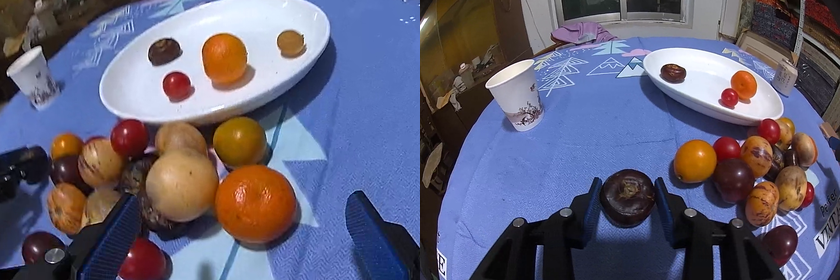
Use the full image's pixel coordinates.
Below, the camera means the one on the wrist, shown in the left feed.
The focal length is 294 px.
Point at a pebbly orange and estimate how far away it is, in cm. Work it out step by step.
Location: (255, 203)
Edges: (227, 232), (284, 175)
Size in pixels = sqrt((284 - 227)^2 + (232 - 175)^2) = 81 px
Physical size ≈ 4.4 cm
Distance from the camera = focal length * physical size / size in pixels = 294 * 4.4 / 81 = 16.0 cm
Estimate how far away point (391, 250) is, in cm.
7.3
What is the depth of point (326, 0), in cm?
39.4
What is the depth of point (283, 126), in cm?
23.3
